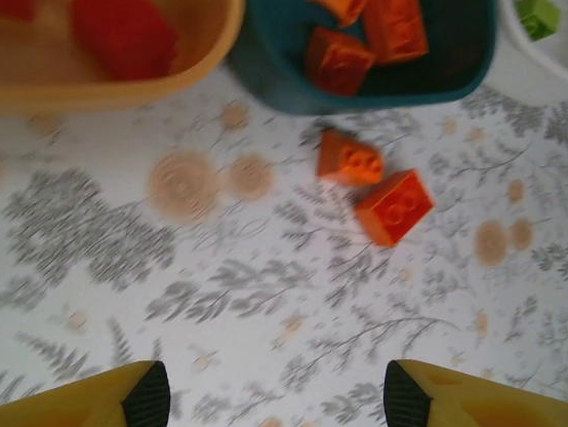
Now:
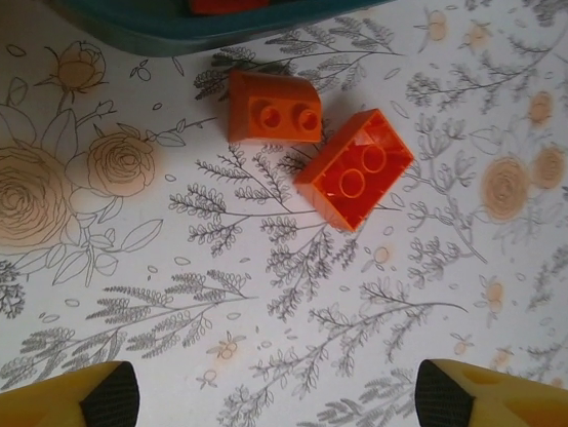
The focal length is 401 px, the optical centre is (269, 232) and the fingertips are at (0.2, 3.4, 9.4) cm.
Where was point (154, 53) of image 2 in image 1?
[286, 113]
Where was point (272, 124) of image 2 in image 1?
[355, 165]
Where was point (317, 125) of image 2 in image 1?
[379, 171]
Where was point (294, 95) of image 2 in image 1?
[367, 151]
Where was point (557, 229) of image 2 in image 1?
[527, 281]
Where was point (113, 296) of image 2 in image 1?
[228, 266]
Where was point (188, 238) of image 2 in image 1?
[281, 236]
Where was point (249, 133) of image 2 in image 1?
[338, 169]
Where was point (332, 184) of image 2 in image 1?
[383, 212]
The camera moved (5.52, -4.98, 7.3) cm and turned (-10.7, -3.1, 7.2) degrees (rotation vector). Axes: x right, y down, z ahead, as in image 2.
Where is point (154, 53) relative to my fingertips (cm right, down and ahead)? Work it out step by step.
Match in image 1: (286, 113)
Lens distortion: small
With the camera's turn undone = (286, 113) rotated by (10.7, 3.1, -7.2) degrees = (289, 23)
Disparity in x = 289 - 154 = 135 px
Pixels from centre = 289 - 269 = 20 px
Depth = (focal length · move right - pixels from centre · move ahead) / disparity = (401 · 5.52 - 20 · 7.3) / 135 = (2213.52 - 146) / 135 = 2067.52 / 135 = 15.3 cm
Right of the camera = (x - centre x) · depth / focal length = (154 - 269) · 15.3 / 401 = -4.4 cm
Down from the camera = (y - centre y) · depth / focal length = (53 - 232) · 15.3 / 401 = -6.8 cm
Offset = (right, down, depth) - fingertips = (-4.4, -6.8, 15.3) - (0.2, 3.4, 9.4) = (-4.6, -10.2, 5.9) cm
Between the fingers? no
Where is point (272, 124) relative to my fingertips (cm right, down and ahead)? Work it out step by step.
Match in image 1: (355, 165)
Lens distortion: small
With the camera's turn undone = (355, 165) rotated by (10.7, 3.1, -7.2) degrees = (369, 71)
Disparity in x = 369 - 272 = 97 px
Pixels from centre = 369 - 269 = 100 px
Depth = (focal length · move right - pixels from centre · move ahead) / disparity = (401 · 5.52 - 100 · 7.3) / 97 = (2213.52 - 730) / 97 = 1483.52 / 97 = 15.3 cm
Right of the camera = (x - centre x) · depth / focal length = (272 - 269) · 15.3 / 401 = 0.1 cm
Down from the camera = (y - centre y) · depth / focal length = (124 - 232) · 15.3 / 401 = -4.1 cm
Offset = (right, down, depth) - fingertips = (0.1, -4.1, 15.3) - (0.2, 3.4, 9.4) = (-0.1, -7.5, 5.9) cm
Between the fingers? no
